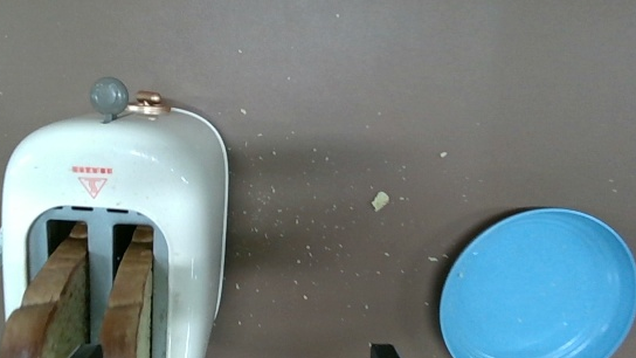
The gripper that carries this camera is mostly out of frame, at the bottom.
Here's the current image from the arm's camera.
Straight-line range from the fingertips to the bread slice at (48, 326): 124 millimetres.
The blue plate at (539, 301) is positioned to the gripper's right.
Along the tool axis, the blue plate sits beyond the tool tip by 292 millimetres.
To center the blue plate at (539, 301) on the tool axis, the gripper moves 290 millimetres to the right and 86 millimetres down.
